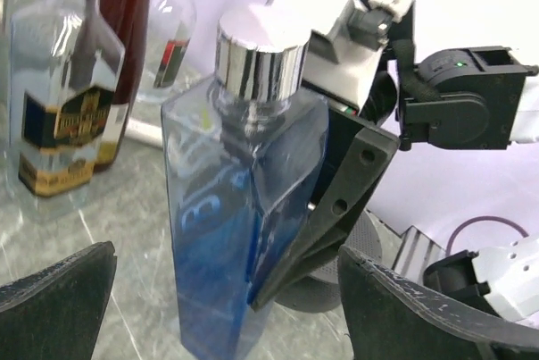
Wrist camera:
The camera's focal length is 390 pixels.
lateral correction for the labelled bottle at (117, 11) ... left
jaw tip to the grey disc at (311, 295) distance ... 0.321 m
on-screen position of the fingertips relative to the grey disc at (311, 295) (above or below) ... above
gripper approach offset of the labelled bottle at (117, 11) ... 0.266 m
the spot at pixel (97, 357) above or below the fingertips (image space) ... below
